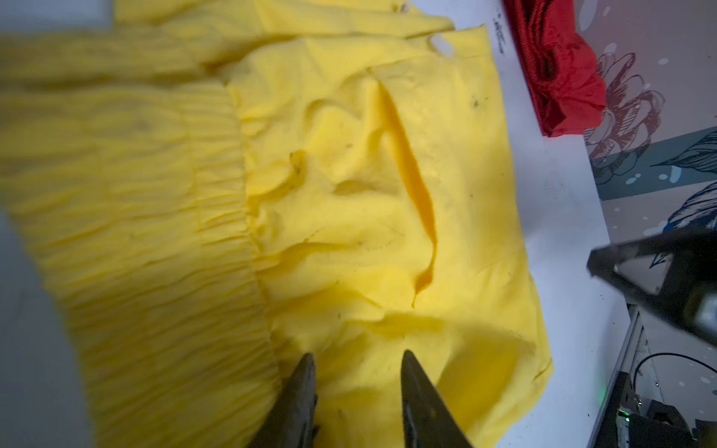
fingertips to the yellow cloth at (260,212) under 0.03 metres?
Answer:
no
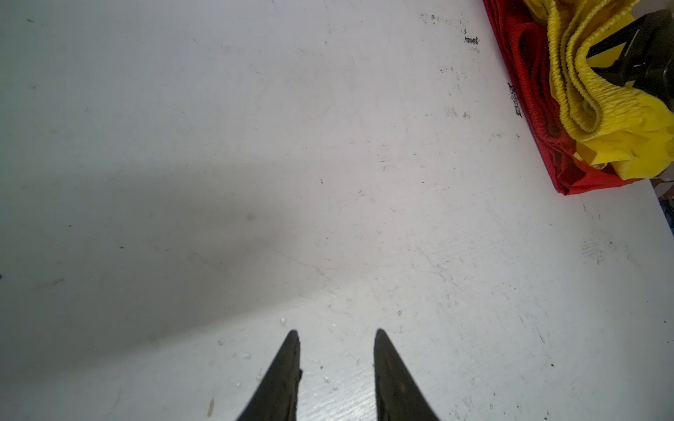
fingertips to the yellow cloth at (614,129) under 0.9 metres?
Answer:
yes
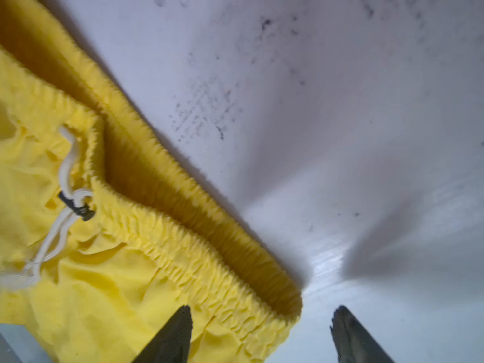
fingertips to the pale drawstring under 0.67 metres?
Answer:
yes
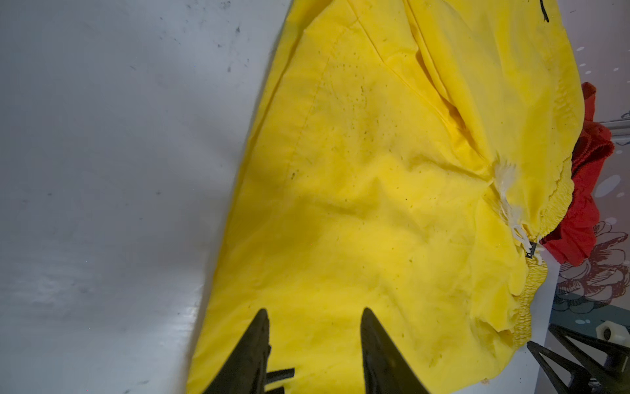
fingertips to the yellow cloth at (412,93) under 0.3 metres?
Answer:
yes
